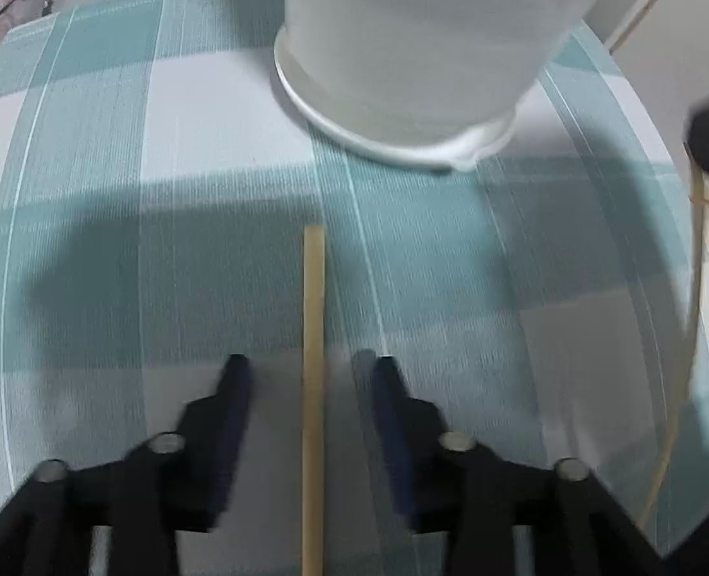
The distance between the lens and the teal checked tablecloth at (195, 168) is 16 cm.
The spot at (359, 163) sits deeper in the scene than the wooden chopstick at (314, 349), by 3 cm.
The distance of the teal checked tablecloth at (195, 168) from the wooden chopstick at (314, 349) is about 9 cm.
